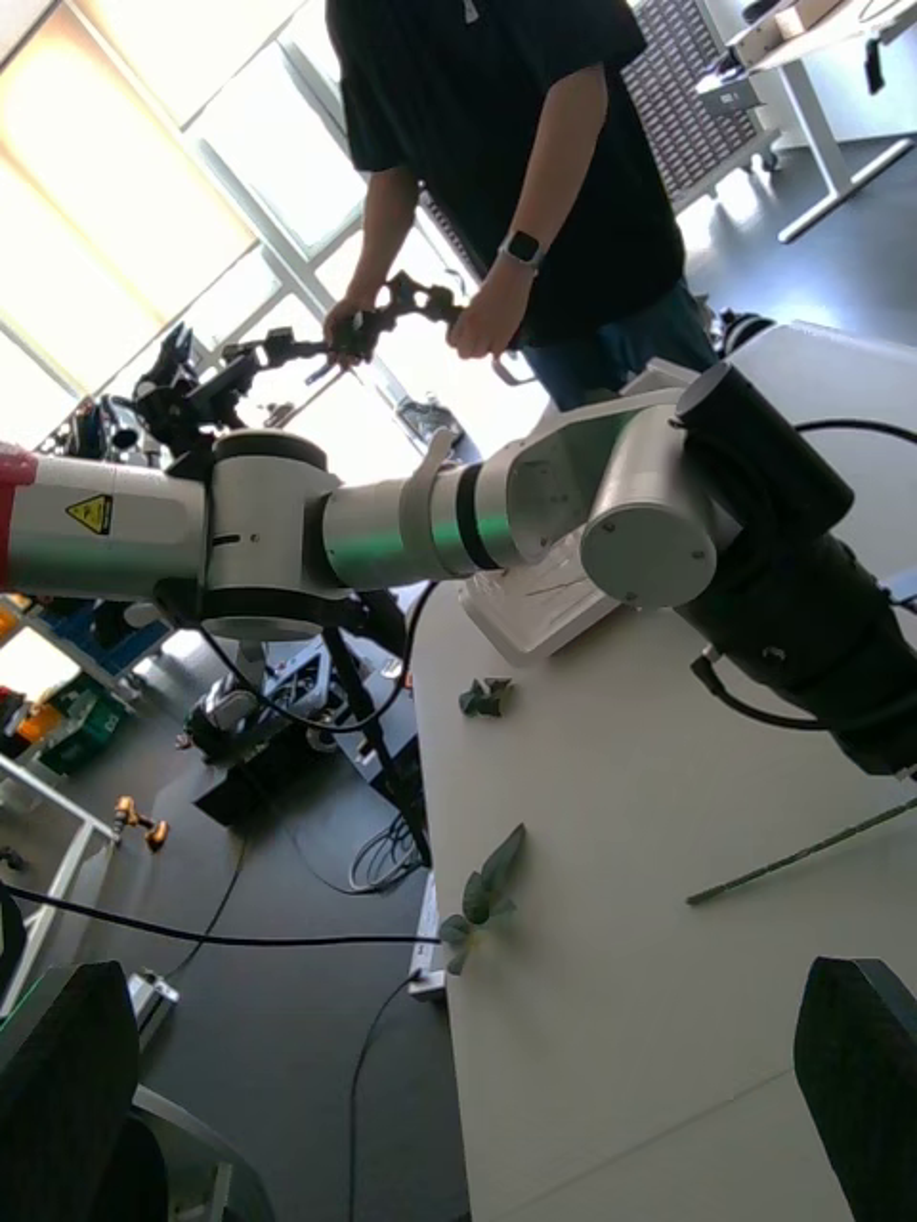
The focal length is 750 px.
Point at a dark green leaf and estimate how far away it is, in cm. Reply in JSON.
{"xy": [501, 863], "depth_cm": 66.8}
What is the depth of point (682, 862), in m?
0.567
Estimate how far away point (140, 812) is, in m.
3.343
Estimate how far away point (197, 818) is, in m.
2.937
